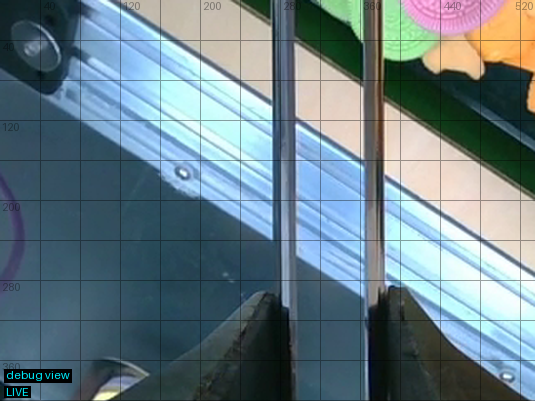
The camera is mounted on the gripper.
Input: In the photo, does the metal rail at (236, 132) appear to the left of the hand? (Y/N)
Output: Y.
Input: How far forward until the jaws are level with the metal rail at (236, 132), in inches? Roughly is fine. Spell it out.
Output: Seven inches.
